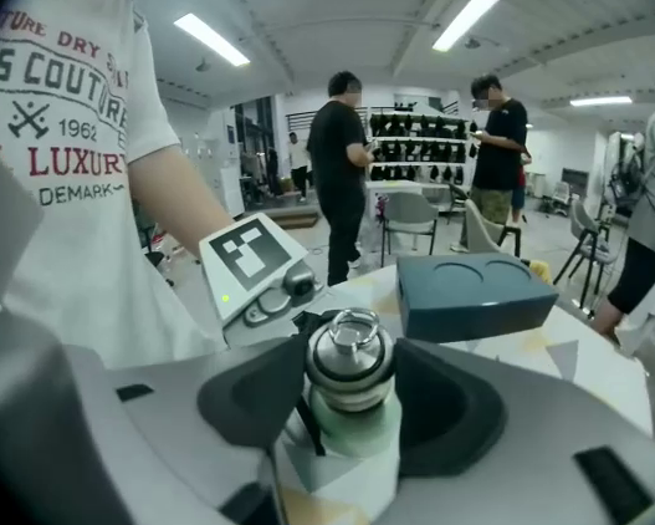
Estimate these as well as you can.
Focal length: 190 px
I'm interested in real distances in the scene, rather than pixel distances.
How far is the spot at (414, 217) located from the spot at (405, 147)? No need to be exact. Somewhere around 2126 mm.
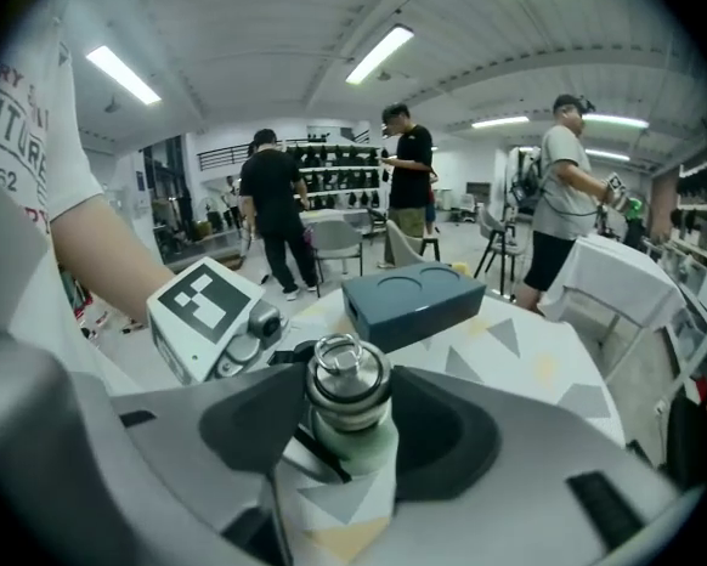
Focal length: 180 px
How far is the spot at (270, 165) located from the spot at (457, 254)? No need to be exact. Somewhere around 2805 mm.
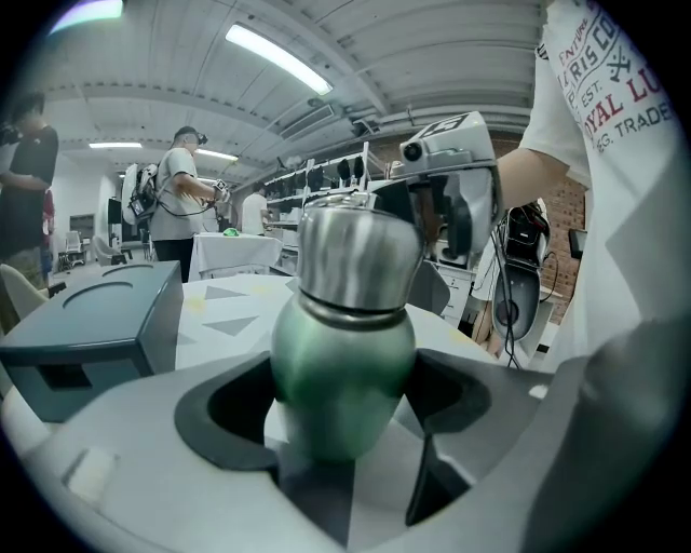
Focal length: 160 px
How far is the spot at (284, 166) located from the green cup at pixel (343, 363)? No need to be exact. Somewhere around 3799 mm.
